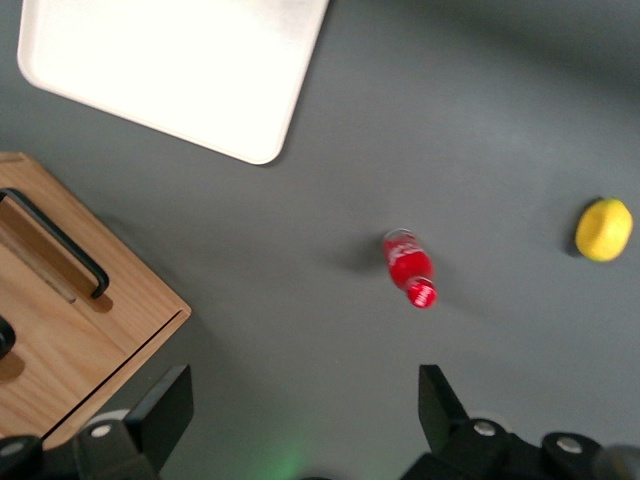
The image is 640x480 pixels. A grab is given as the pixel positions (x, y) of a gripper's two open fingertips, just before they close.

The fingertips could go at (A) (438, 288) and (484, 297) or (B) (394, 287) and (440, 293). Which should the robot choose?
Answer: B

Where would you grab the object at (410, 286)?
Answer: [[396, 295], [440, 276]]

